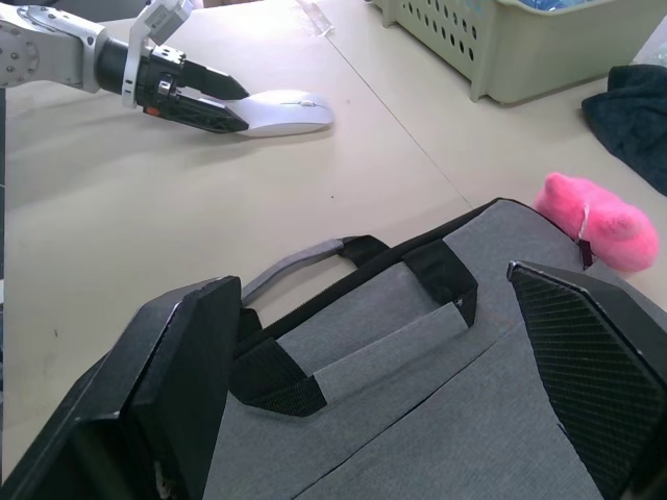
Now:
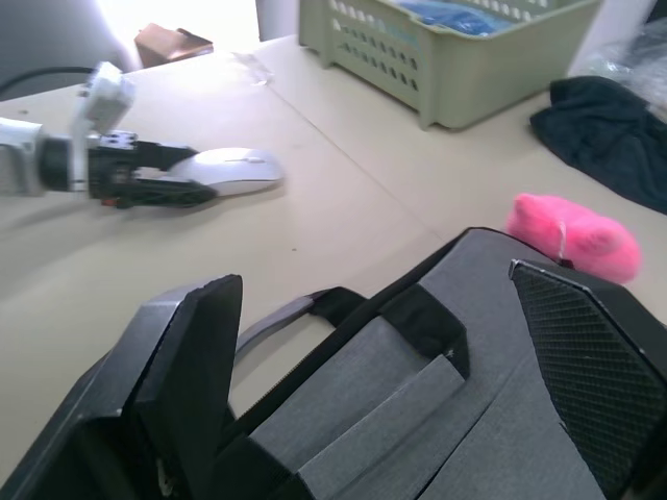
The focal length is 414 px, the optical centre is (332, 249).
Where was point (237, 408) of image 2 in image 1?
[264, 321]
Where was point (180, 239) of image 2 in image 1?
[231, 172]
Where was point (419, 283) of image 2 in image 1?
[442, 240]
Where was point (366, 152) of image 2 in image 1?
[413, 115]
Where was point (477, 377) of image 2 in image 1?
[480, 327]
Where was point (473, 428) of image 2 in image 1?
[468, 367]
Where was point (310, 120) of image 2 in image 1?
[363, 76]
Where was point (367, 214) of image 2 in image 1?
[404, 173]
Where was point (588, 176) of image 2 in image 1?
[629, 168]
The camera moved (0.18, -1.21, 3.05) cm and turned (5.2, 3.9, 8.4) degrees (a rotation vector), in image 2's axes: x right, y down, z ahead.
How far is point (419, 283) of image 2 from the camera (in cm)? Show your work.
Same point in image 1: (442, 240)
Lens distortion: small
Corrected for the turn = (442, 240) rotated by (-5.2, -3.9, -8.4) degrees = (413, 264)
Disparity in y = 264 - 283 = -19 px
Pixels from centre = 264 - 249 = 15 px
Depth = (focal length · move down - pixels from centre · move ahead) / disparity = (414 · (-1.21) - 15 · 3.05) / (-19) = (-500.94 - 45.75) / (-19) = -546.69 / (-19) = 28.8 cm
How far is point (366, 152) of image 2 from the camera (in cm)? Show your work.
Same point in image 1: (413, 115)
Lens distortion: small
Corrected for the turn = (413, 115) rotated by (-5.2, -3.9, -8.4) degrees = (366, 148)
Disparity in y = 148 - 152 = -4 px, too small to triangulate
Depth ≈ 46.4 cm
